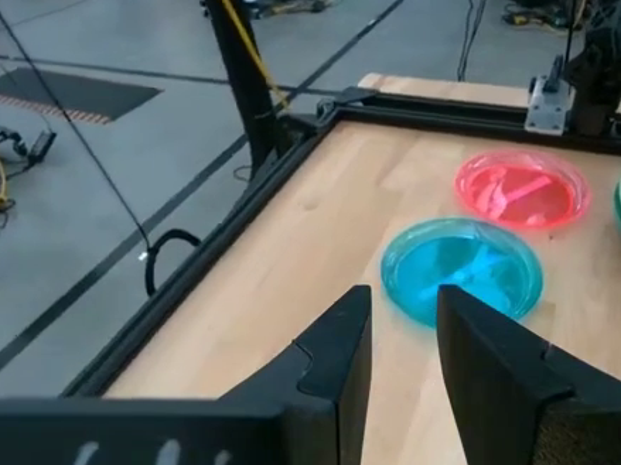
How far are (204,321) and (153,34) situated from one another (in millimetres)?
5005

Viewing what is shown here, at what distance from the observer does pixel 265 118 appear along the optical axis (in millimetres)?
1758

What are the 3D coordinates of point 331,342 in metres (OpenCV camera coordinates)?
(0.004, 0.018, 0.074)

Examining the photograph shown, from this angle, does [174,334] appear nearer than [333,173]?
Yes

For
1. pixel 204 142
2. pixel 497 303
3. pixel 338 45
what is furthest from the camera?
pixel 338 45

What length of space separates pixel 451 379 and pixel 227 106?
3.351 meters

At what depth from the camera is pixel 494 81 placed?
2940 mm

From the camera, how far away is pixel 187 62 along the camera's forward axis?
158.27 inches

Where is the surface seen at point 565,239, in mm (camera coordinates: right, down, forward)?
(277, 8, 471)

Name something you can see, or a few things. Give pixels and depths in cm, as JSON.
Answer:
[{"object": "plates", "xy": [461, 269], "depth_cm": 46.0}]

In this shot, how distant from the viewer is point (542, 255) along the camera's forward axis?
459 millimetres

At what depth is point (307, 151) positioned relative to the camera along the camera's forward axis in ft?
2.209

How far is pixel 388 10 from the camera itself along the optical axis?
14.671 feet

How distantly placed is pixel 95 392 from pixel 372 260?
0.929ft

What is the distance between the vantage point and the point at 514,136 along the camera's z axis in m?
0.627

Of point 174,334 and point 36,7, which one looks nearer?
point 174,334

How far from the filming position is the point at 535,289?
0.422 meters

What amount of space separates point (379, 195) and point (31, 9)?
629.0cm
